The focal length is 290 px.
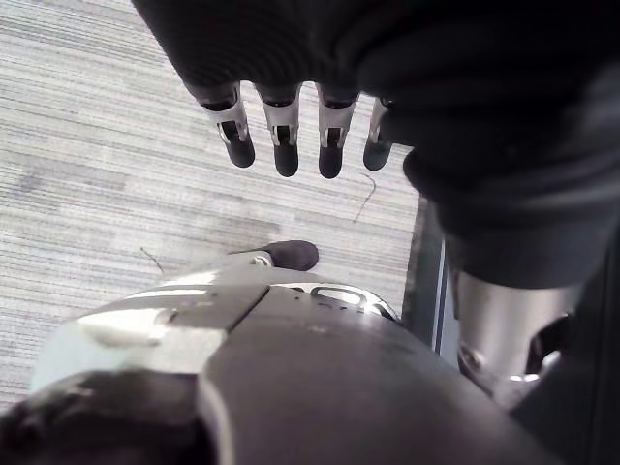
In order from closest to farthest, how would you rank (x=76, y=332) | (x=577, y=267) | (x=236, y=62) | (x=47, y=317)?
(x=577, y=267), (x=236, y=62), (x=76, y=332), (x=47, y=317)

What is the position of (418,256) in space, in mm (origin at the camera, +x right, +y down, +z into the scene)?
(205, 32, 611)

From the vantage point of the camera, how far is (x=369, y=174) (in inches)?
24.14

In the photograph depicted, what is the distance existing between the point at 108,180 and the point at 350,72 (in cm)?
60.4

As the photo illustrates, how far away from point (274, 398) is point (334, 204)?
1.780ft

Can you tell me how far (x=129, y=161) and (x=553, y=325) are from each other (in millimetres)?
642

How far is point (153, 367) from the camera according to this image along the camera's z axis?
3.07 inches

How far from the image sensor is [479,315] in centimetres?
7.6

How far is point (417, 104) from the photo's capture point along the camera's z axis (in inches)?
2.38

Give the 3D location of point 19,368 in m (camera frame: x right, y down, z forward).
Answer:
(-0.503, 0.216, 0.489)

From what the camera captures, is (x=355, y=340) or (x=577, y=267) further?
(x=355, y=340)

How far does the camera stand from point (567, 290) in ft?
0.210

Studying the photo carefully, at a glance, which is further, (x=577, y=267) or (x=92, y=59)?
(x=92, y=59)

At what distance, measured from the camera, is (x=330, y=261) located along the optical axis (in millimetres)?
590

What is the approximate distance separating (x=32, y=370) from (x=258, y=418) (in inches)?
26.07

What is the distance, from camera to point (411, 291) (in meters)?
0.607

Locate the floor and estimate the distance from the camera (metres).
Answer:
(96, 146), 0.535 metres

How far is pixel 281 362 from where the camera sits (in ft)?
0.265
